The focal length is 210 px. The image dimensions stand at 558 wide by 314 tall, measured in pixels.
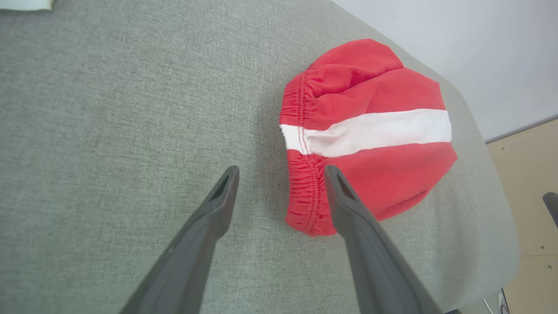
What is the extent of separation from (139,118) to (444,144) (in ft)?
0.968

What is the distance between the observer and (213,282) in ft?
0.457

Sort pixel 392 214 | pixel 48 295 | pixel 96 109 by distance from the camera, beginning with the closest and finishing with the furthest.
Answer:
pixel 48 295 → pixel 96 109 → pixel 392 214

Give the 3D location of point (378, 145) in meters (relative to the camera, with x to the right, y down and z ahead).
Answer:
(0.089, -0.020, 0.192)

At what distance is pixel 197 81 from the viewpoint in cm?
16.0

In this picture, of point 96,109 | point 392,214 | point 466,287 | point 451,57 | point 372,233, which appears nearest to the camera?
point 372,233

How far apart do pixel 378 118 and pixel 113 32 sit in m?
0.221

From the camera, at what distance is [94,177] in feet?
0.387

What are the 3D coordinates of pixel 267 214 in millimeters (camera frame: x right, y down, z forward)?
(-9, 37, 164)

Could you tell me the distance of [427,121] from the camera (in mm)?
230

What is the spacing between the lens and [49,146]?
111mm

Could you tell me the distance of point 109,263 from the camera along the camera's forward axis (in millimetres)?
115

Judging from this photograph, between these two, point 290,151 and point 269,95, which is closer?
point 290,151

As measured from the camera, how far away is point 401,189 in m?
0.200

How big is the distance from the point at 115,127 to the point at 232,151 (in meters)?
0.074

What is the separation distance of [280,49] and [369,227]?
20.7 cm

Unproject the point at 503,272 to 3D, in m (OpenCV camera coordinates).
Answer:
(0.405, 0.192, 0.361)

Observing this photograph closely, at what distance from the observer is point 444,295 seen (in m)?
0.250

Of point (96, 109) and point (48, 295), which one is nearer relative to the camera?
point (48, 295)

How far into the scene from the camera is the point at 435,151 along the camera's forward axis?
222 mm

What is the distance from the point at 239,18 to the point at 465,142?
47.9 cm

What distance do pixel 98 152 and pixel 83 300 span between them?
81mm

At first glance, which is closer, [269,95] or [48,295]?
[48,295]
